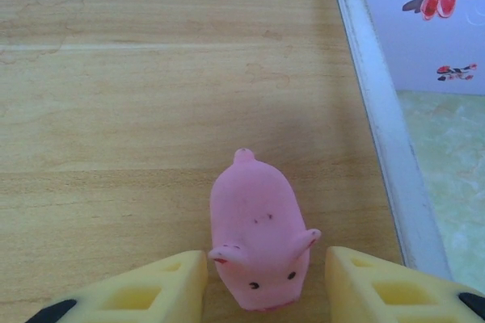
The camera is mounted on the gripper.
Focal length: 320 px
**Question:** The gripper should point straight at the white edge rail near column 380, row 107. How far must it move in each in-plane direction in meters?
**Answer:** right: 0.043 and up: 0.033

**Question:** Is the gripper going to be short of the white edge rail near column 380, row 107 even after moving 0.03 m in the direction it points? (yes/no)
**Answer:** yes

